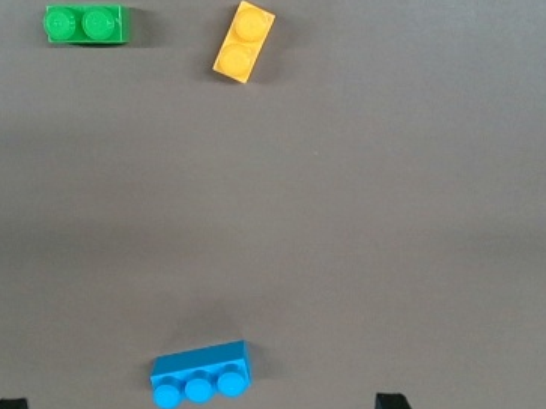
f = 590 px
Operator: If this shot were displayed unmirrored, unlike a selfie preview, is the block @ (199, 375) on the left or right of the green brick @ (68, 23)?
Robot: right
Operator: Would it be false to say the block @ (199, 375) is to the left of the green brick @ (68, 23) from the camera's view?
Robot: yes
